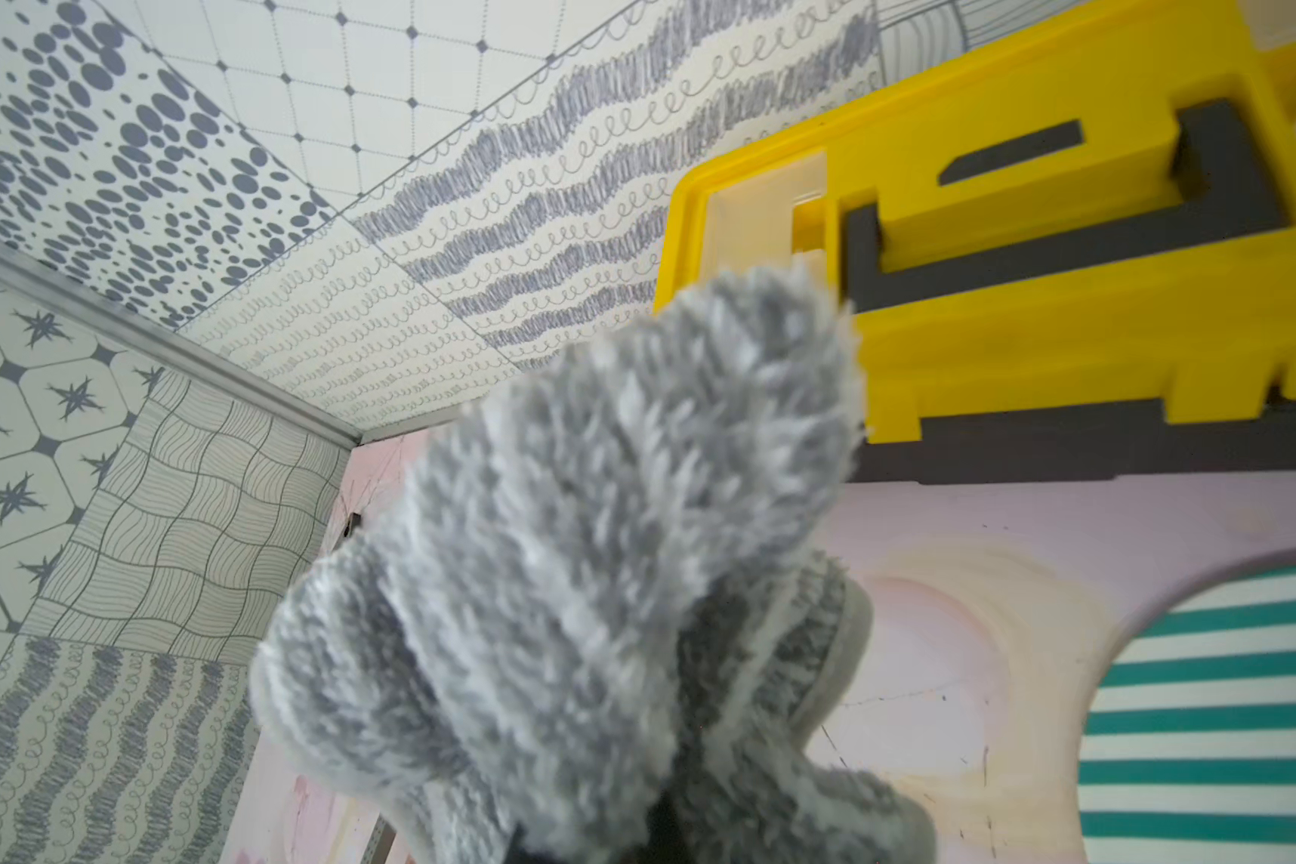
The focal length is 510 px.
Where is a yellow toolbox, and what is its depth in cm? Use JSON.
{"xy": [1053, 212], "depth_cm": 21.0}
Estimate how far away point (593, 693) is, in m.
0.063
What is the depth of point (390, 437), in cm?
76.3
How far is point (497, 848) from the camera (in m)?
0.072
